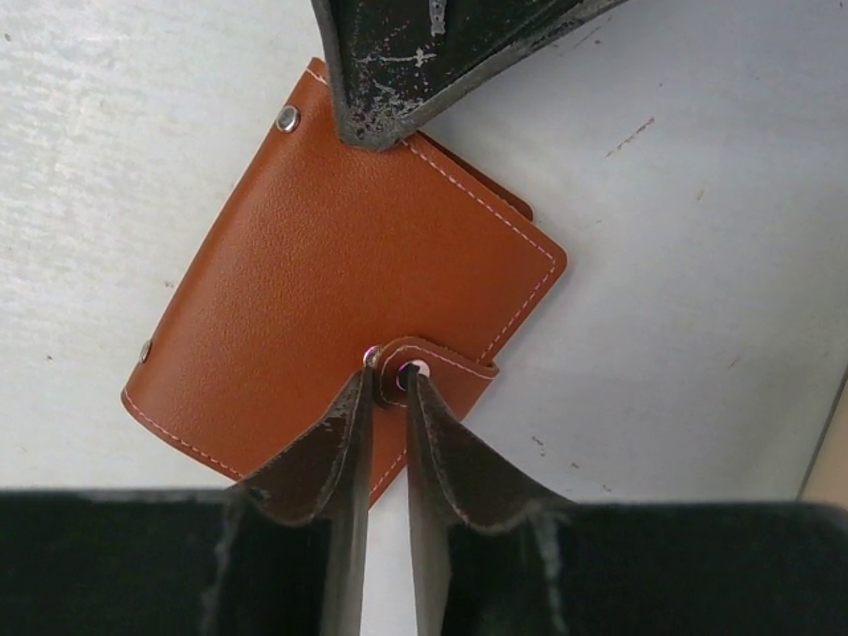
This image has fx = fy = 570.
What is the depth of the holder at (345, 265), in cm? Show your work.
Real size ≈ 8.3 cm
Edges: (210, 229), (475, 401)
Size in the image = √((475 - 210)² + (401 - 229)²) = 316 px
Distance = focal length × real size / size in the image = 570 × 8.3 / 316 = 15.0 cm
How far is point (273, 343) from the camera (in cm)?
14.9
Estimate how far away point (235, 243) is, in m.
0.143
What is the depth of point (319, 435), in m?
0.099
